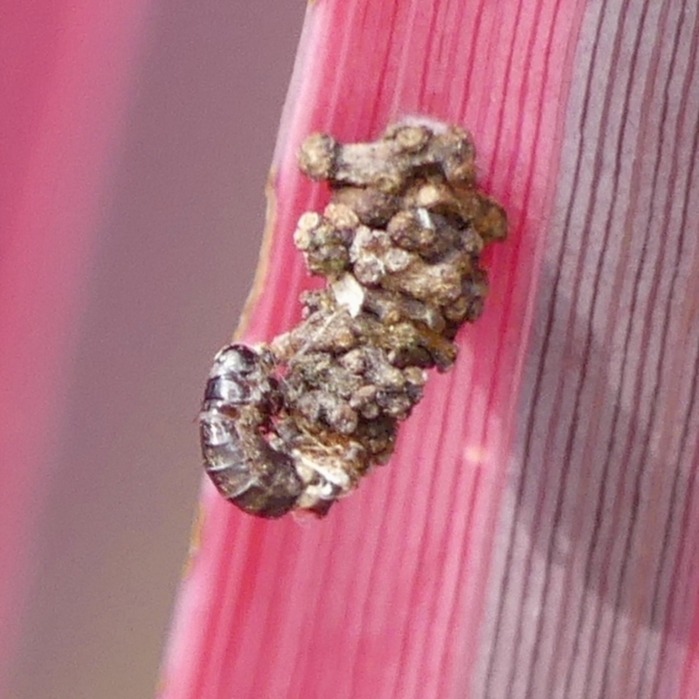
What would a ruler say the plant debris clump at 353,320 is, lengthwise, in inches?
0.4 in.
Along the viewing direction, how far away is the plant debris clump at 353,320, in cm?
3.8 cm.
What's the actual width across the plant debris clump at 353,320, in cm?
0.4 cm.
